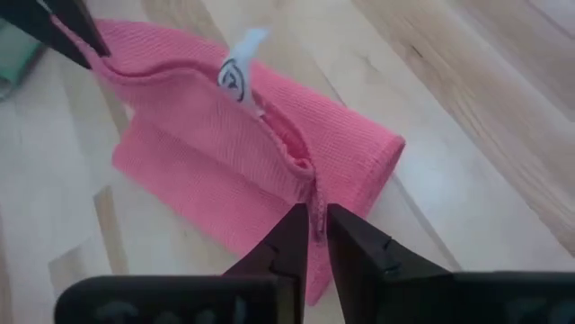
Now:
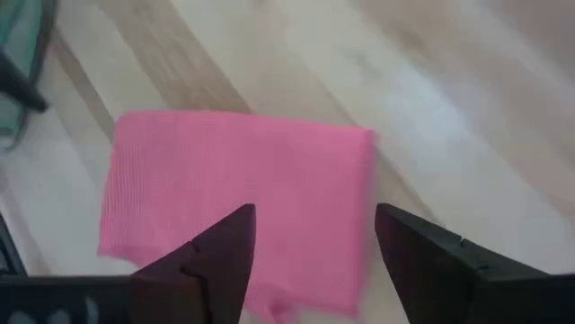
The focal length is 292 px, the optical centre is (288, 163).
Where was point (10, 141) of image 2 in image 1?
[4, 92]
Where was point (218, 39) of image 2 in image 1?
[237, 29]
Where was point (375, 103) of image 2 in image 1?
[375, 102]
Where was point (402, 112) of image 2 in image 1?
[400, 113]
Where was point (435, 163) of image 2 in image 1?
[426, 162]
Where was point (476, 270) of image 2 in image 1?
on the gripper
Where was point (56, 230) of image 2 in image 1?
[24, 187]
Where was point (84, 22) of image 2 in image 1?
[113, 0]
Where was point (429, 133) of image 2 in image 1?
[423, 134]
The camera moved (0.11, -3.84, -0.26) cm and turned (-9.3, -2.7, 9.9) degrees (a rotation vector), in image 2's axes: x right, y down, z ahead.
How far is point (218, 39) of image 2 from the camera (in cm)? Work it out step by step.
Match in image 1: (237, 29)
Lens distortion: small
Corrected for the turn = (237, 29) rotated by (9.3, 2.7, -9.9) degrees = (219, -21)
Parallax in y = -21 - 39 = -60 px
Pixels from centre = -21 - 163 = -184 px
Depth = (focal length · move down - pixels from centre · move ahead) / parallax = (292 · (-3.84) - (-184) · (-0.26)) / (-60) = (-1121.28 - 47.84) / (-60) = -1169.12 / (-60) = 19.5 cm
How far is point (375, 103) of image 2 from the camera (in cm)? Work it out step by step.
Match in image 1: (375, 102)
Lens distortion: small
Corrected for the turn = (375, 102) rotated by (9.3, 2.7, -9.9) degrees = (378, 33)
Parallax in y = 33 - 103 = -70 px
Pixels from centre = 33 - 163 = -130 px
Depth = (focal length · move down - pixels from centre · move ahead) / parallax = (292 · (-3.84) - (-130) · (-0.26)) / (-70) = (-1121.28 - 33.8) / (-70) = -1155.08 / (-70) = 16.5 cm
